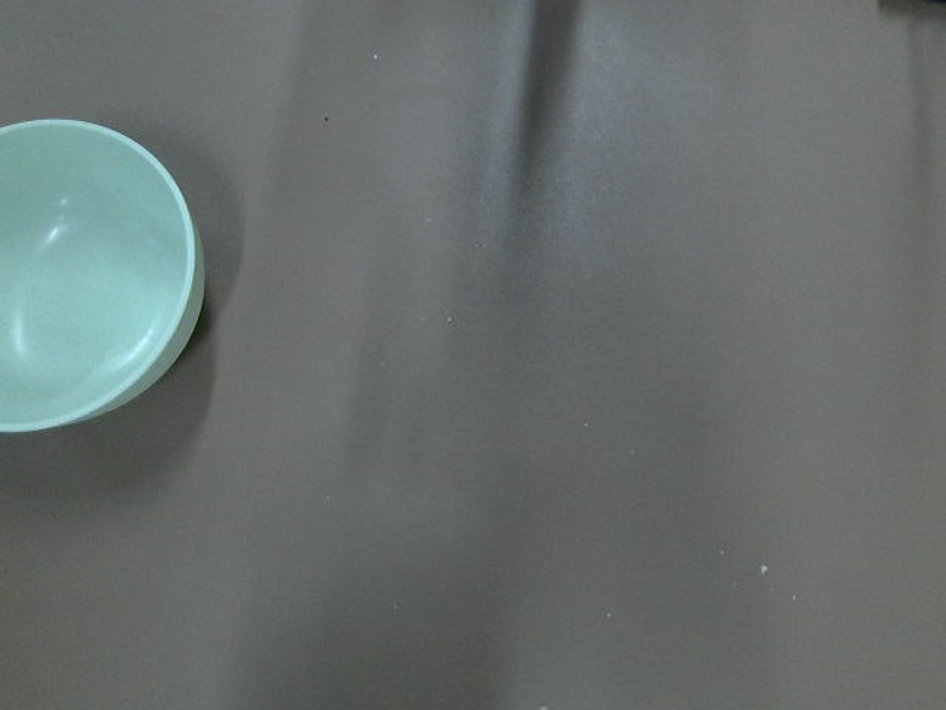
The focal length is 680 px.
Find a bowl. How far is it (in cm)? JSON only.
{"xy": [99, 244], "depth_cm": 33.4}
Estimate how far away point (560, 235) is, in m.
0.340
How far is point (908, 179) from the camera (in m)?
0.343
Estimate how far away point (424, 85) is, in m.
0.358
